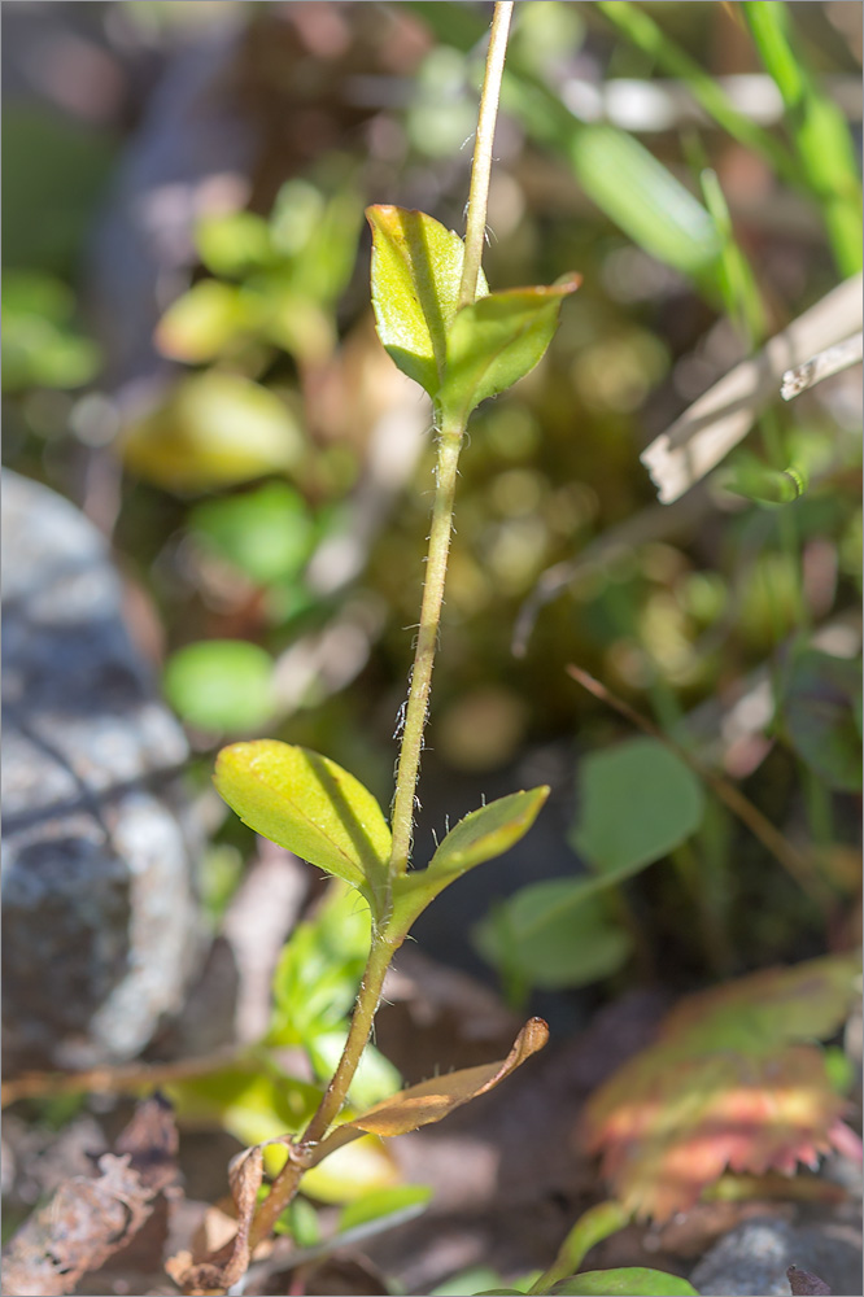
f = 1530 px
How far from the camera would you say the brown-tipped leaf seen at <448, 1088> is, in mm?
Around 85 mm.
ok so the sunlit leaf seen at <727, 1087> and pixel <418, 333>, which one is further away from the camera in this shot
The sunlit leaf seen at <727, 1087> is the more distant one.
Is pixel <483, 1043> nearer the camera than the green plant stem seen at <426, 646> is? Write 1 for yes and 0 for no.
0
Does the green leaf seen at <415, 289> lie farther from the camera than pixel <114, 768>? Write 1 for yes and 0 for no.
0
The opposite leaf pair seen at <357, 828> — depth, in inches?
About 3.3 in from the camera.
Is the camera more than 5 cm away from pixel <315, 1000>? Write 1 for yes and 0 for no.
1
